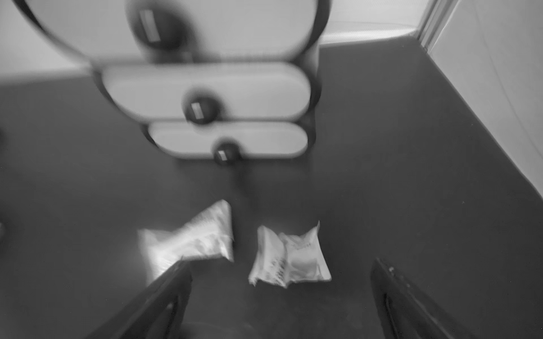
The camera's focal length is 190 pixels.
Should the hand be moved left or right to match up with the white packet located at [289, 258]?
Right.
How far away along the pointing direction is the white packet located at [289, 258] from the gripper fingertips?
5.9 cm.
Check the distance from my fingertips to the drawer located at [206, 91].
14.5 cm.
